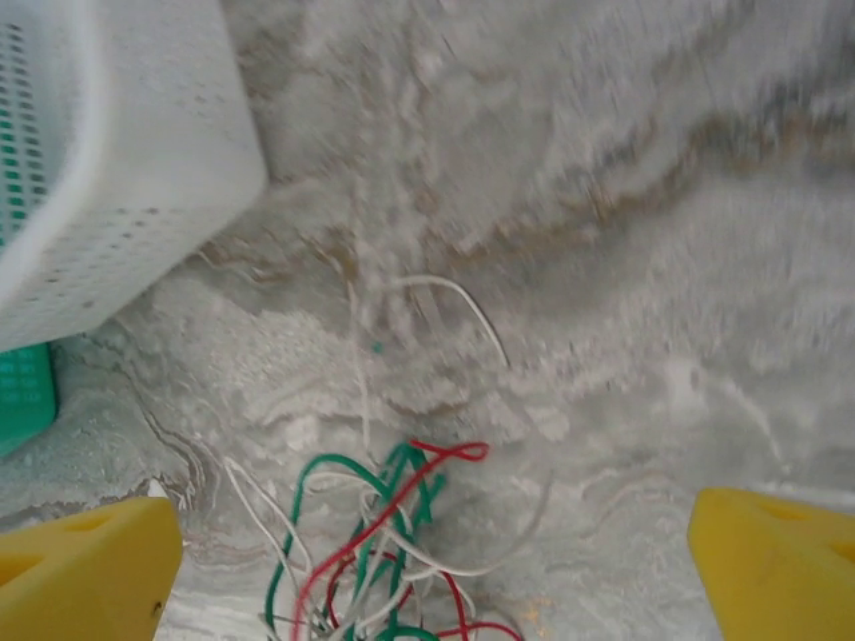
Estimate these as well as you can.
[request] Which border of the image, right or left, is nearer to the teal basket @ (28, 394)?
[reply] Left.
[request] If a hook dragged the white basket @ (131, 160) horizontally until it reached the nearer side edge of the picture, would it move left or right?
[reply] Left.
